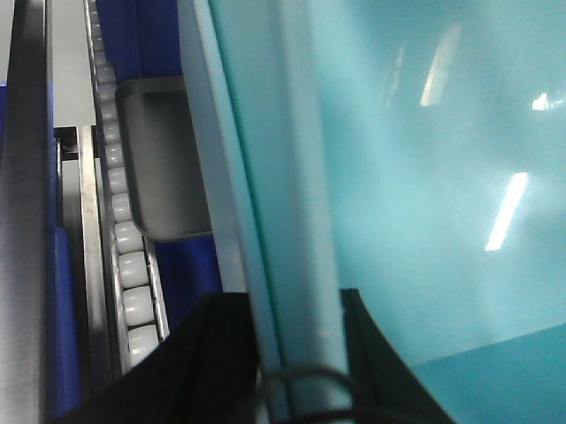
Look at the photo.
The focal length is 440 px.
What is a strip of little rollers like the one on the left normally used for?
It lets boxes or bins slide along easily.
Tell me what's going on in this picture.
A shiny teal object fills much of a close-up view, with a row of small white rollers and metal rails on the left and dark gripper parts at the bottom.
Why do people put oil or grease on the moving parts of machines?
It reduces friction and wear so the parts move smoothly.
what is distance of the point seen at (424,177) to the camera
Answer in mm. Roughly is fine. Format: JSON
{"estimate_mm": 219}
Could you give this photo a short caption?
Close-up of a glossy teal surface
